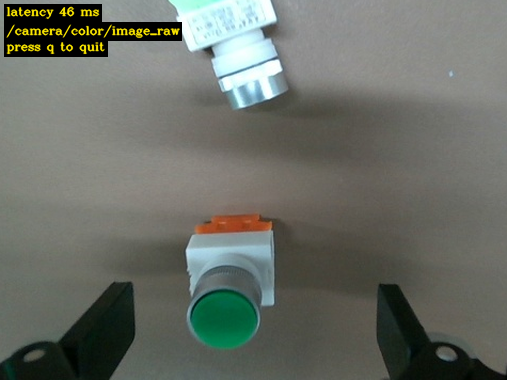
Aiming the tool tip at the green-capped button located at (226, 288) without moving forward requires 1.1 centimeters left and 0.6 centimeters up.
